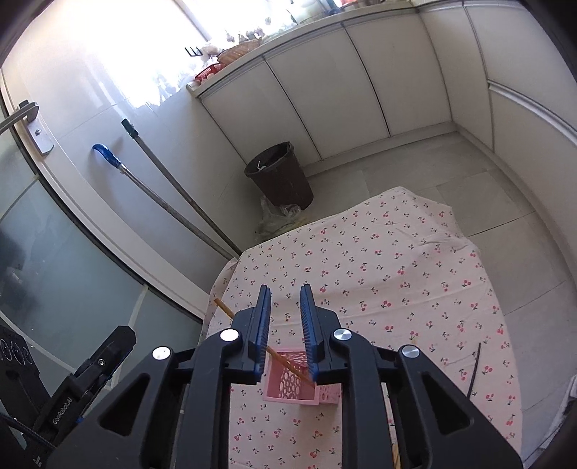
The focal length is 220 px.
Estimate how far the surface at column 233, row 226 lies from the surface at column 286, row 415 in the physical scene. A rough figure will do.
~800 millimeters

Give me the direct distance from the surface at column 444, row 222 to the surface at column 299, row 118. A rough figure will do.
~852 millimeters

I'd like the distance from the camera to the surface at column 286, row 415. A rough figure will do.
~281 millimeters

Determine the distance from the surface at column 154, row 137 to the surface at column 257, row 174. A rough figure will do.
~472 millimeters

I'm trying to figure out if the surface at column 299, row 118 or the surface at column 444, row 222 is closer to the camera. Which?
the surface at column 444, row 222

